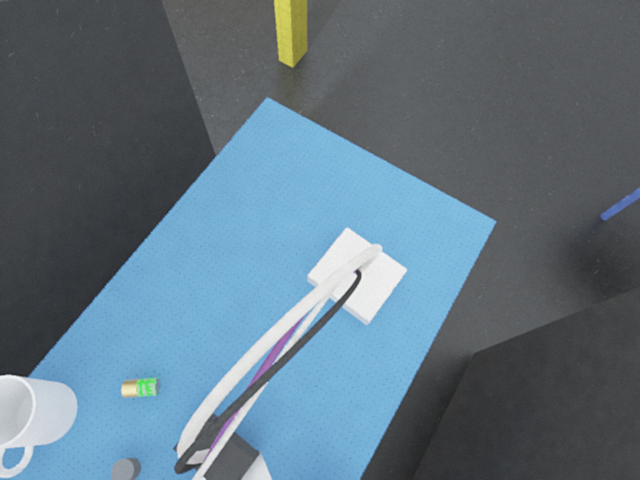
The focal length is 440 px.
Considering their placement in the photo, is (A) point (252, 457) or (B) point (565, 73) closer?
(A) point (252, 457)

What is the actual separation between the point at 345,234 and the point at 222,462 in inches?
15.41

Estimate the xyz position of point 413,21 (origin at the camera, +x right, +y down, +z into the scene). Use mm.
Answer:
(442, -1034, 2098)

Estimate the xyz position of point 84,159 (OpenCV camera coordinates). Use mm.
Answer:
(-481, -164, 906)

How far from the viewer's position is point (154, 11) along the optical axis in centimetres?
86.4

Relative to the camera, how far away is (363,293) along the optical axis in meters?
0.72

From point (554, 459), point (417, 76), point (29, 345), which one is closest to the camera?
point (554, 459)

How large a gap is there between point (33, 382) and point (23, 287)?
42.6 cm

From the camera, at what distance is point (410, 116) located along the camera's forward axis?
1892 mm

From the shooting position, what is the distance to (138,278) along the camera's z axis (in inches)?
30.03

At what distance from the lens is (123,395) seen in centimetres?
67.2

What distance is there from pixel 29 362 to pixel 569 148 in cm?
203.3

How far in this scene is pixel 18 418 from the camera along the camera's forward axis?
2.205 ft

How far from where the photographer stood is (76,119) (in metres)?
0.84

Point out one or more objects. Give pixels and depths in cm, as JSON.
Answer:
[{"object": "mug", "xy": [43, 420], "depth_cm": 59.8}]

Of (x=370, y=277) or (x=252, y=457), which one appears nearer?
(x=252, y=457)

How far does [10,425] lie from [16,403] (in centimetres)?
3.1

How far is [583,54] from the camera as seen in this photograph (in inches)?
80.55
